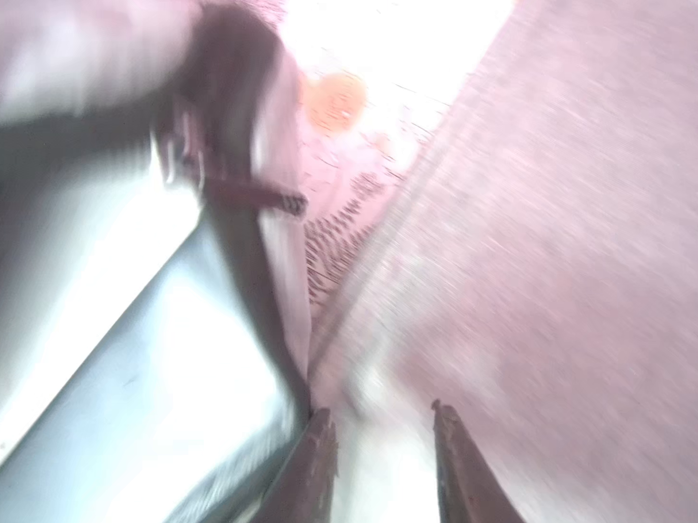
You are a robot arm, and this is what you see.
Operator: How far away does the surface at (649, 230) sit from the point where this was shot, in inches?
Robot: 4.0 in
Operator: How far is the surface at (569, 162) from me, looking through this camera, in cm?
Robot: 11.5 cm
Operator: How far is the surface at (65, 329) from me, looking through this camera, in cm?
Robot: 9.1 cm
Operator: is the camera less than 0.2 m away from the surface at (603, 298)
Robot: yes
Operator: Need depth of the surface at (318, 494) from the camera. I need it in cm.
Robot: 7.8 cm
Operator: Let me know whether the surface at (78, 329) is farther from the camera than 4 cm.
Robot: yes
